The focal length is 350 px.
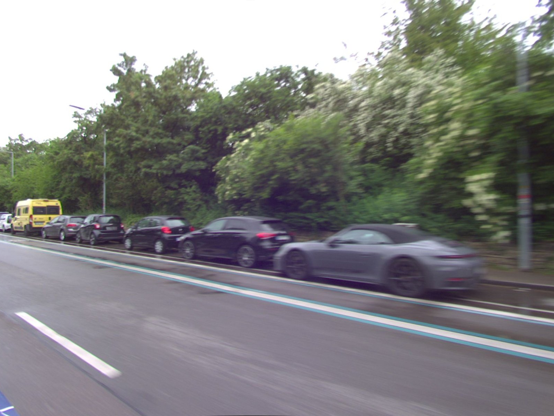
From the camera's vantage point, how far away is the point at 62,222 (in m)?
19.2

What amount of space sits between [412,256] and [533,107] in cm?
474

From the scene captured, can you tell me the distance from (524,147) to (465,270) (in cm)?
537

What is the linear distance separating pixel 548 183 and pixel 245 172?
32.2 feet

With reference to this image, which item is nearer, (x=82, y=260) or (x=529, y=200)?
(x=529, y=200)

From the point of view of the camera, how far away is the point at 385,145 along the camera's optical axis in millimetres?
14761

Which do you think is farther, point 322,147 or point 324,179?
point 324,179

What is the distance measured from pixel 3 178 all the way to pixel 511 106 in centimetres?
4766

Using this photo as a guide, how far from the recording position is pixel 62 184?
26805mm

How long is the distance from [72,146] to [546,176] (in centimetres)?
3064

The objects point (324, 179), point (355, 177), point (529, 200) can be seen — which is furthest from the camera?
point (324, 179)

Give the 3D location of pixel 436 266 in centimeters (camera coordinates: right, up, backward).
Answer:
(276, -99, -623)

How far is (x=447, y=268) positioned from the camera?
6.14 meters

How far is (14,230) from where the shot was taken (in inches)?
964

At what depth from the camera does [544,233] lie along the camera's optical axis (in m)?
8.99

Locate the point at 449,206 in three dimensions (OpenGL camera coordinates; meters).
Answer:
(5.23, 0.04, -10.89)

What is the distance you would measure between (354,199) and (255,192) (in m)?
3.81

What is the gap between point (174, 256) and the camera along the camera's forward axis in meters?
12.2

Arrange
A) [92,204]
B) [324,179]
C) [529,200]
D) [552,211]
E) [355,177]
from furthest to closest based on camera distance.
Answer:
1. [92,204]
2. [324,179]
3. [355,177]
4. [552,211]
5. [529,200]

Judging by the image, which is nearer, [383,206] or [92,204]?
[383,206]

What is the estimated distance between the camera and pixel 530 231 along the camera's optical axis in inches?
350

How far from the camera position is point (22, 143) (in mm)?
52075

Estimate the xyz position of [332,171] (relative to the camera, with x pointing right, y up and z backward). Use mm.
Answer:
(1943, 1232, -12253)
